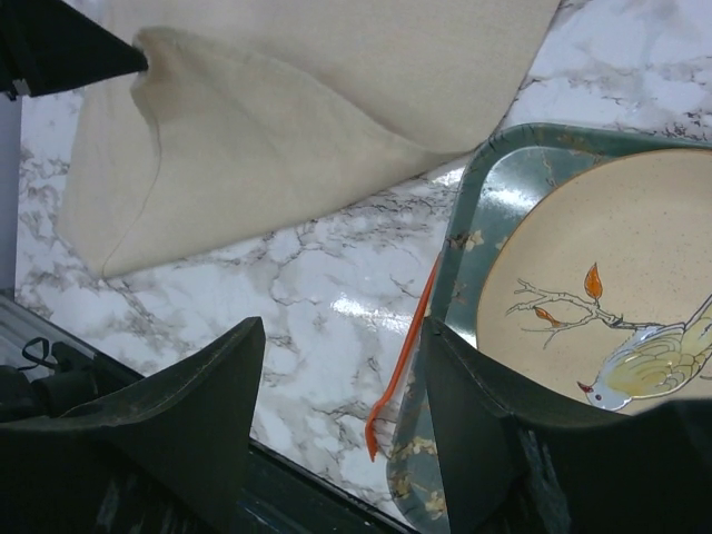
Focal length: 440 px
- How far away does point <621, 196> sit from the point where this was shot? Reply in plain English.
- Close to 24.9cm.
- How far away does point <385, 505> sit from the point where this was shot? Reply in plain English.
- Close to 36.7cm.
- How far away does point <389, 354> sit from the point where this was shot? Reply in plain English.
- Close to 35.5cm.
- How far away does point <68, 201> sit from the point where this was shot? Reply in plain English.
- Close to 57.7cm.
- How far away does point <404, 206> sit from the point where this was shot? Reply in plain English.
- Close to 34.0cm.
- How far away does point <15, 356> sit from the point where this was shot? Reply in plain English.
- Close to 68.1cm.
